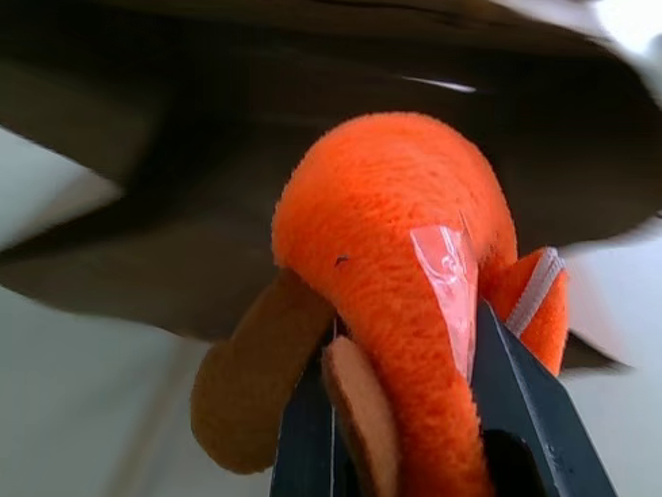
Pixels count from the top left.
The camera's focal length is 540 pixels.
1. From this vantage point, how far off is point <257, 421>?
[A] 168mm
[B] 305mm
[C] 92mm
C
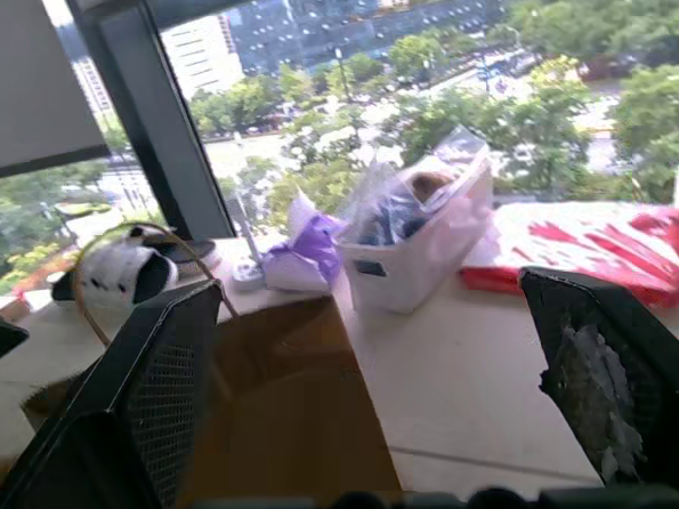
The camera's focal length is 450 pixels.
2. From this vantage point, how far off is point <526, 283>?
[A] 55mm
[B] 29mm
[C] 105mm
C
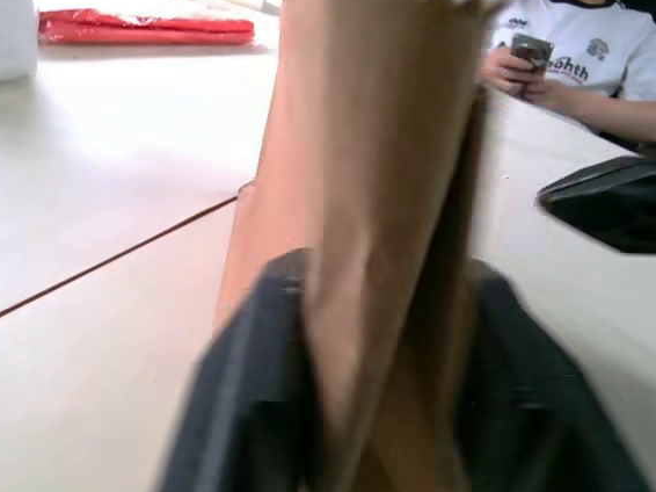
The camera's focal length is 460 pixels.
3. From this vantage point, how far off is point <336, 463>?
[A] 34mm
[B] 63mm
[C] 18mm
B
